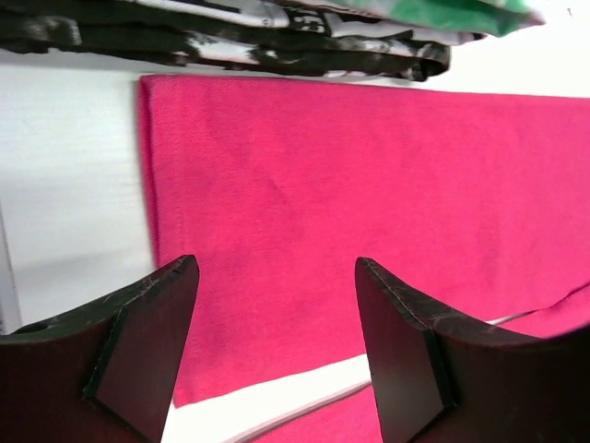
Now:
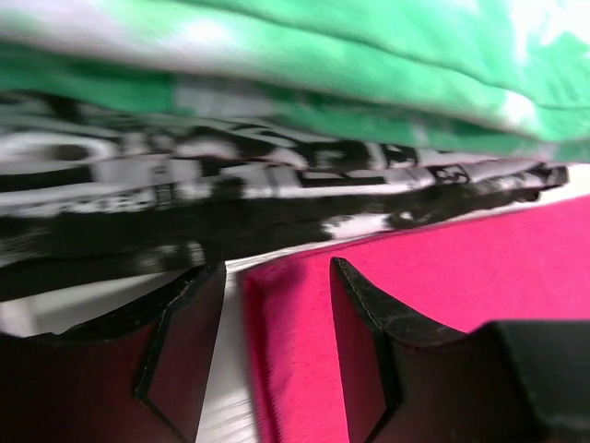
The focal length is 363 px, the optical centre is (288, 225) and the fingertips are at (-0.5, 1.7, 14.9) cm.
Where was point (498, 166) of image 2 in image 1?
[363, 26]
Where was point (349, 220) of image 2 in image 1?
[212, 42]
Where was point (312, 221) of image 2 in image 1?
[175, 32]
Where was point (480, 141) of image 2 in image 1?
out of view
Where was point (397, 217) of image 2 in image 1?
[262, 53]
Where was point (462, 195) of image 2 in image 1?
[324, 45]
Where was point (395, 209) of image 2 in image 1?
[253, 40]
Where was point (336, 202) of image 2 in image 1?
[191, 18]
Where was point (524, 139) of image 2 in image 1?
out of view
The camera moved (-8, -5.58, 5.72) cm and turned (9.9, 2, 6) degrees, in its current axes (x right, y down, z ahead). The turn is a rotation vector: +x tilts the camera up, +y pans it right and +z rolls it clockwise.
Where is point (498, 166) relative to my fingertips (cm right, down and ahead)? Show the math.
Same point in image 1: (363, 26)
Lens distortion: small
Without the rotation = (363, 26) rotated by (-9.9, -2, -6) degrees = (328, 97)
Parallax in x = 328 − 498 = -170 px
Pixels from centre = 328 − 288 = 40 px
Depth = (focal length × move right − pixels from centre × move ahead) ÷ parallax = (363 × (-8) − 40 × 5.72) ÷ (-170) = (-2904 − 228.8) ÷ (-170) = -3132.8 ÷ (-170) = 18.4 cm
Right of the camera ≈ 10.8 cm
Down from the camera ≈ -3.0 cm
Offset = (right, down, depth) − fingertips = (10.8, -3.0, 18.4) − (-0.5, 1.7, 14.9) = (11.3, -4.7, 3.5) cm
Would the fingertips close on that exact spot? no
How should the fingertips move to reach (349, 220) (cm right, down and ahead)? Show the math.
Same point in image 1: (212, 42)
Lens distortion: small
Without the rotation = (212, 42) rotated by (-9.9, -2, -6) degrees = (190, 123)
Parallax in x = 190 − 349 = -159 px
Pixels from centre = 190 − 288 = -98 px
Depth = (focal length × move right − pixels from centre × move ahead) ÷ parallax = (363 × (-8) − (-98) × 5.72) ÷ (-159) = (-2904 − (-560.56)) ÷ (-159) = -2343.44 ÷ (-159) = 14.7 cm
Right of the camera = (x − centre x) × depth ÷ focal length = (349 − 288) × 14.7 ÷ 363 = 2.5 cm
Down from the camera = (y − centre y) × depth ÷ focal length = (220 − 225) × 14.7 ÷ 363 = -0.2 cm
Offset = (right, down, depth) − fingertips = (2.5, -0.2, 14.7) − (-0.5, 1.7, 14.9) = (3.0, -1.9, -0.2) cm
Would the fingertips close on that exact spot? maybe
